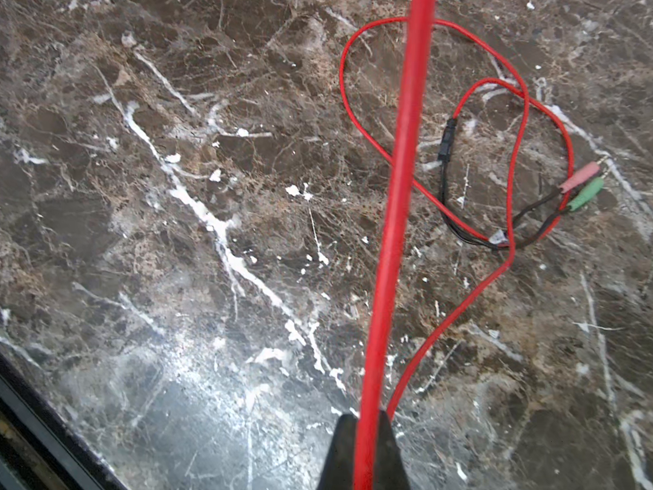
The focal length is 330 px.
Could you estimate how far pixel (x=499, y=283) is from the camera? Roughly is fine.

23 centimeters

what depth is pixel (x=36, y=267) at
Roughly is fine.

28 centimeters

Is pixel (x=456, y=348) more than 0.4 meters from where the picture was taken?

Nope

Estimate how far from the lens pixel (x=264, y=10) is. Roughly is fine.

30 centimeters

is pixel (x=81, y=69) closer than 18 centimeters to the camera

Nope

